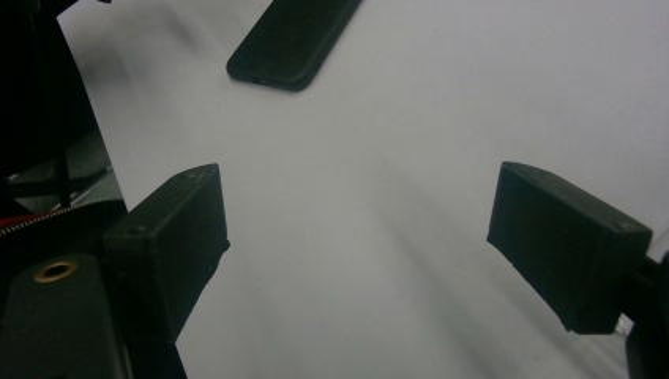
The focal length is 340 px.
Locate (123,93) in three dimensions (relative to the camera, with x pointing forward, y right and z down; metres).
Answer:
(0.309, -0.191, -0.086)

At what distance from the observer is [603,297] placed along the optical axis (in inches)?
2.82

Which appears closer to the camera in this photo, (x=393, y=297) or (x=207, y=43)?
(x=393, y=297)

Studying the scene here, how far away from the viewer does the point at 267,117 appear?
0.797 ft

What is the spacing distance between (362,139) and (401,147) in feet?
0.083

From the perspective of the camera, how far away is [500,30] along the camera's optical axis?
0.221 m

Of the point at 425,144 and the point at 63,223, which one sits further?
the point at 63,223

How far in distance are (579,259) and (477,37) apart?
0.636 ft

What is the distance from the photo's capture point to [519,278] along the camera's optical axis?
0.496ft

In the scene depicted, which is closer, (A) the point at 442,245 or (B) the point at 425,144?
(A) the point at 442,245

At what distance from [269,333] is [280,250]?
4.4 centimetres

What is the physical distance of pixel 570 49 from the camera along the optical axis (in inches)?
7.86

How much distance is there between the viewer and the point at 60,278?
0.202 feet

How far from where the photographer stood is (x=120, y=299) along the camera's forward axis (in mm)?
66

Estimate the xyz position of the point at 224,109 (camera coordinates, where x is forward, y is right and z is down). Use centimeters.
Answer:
(26.0, -8.3, -6.0)

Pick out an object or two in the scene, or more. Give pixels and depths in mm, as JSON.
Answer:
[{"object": "case", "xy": [292, 37], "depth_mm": 261}]

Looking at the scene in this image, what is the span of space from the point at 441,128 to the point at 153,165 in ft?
0.671

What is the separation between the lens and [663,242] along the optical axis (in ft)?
0.466
